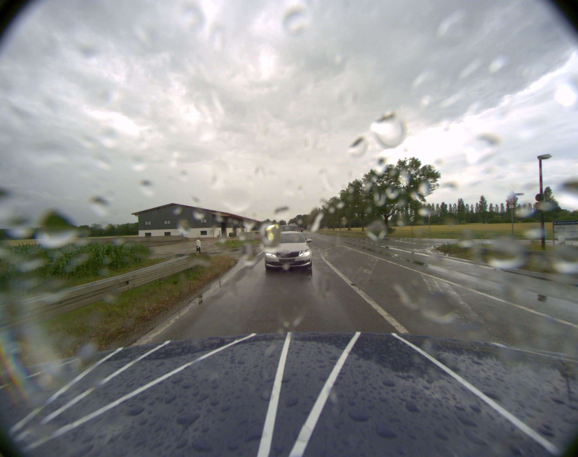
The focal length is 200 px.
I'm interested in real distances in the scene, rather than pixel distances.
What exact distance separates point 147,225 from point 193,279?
66443 millimetres

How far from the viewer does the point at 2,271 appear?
23.4ft

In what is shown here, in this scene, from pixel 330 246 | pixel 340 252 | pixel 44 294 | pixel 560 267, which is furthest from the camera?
pixel 330 246

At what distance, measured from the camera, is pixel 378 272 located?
702cm

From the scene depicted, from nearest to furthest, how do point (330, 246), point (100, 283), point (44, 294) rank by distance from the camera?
point (44, 294), point (100, 283), point (330, 246)

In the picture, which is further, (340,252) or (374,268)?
(340,252)

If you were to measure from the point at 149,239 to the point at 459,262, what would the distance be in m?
53.4

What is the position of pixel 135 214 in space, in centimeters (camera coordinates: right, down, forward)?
(-4572, -478, 5995)

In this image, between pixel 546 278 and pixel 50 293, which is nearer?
pixel 546 278

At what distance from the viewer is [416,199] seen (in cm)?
3105

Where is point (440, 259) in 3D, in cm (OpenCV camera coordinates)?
(729, 138, 986)

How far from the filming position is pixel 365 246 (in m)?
16.9

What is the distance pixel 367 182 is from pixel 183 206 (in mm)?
51268

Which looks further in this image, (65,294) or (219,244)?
(219,244)

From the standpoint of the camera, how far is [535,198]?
33.4 feet

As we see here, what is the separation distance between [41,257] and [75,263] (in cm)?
115

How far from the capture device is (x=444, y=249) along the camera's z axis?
12185 millimetres

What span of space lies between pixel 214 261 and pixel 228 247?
1551cm

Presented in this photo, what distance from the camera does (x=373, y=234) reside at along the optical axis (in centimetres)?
3693

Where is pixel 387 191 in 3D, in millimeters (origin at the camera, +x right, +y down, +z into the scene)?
(16262, -6497, 33942)

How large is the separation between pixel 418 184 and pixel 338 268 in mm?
38865

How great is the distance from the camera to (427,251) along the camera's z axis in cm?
1286

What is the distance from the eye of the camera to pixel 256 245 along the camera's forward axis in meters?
23.8
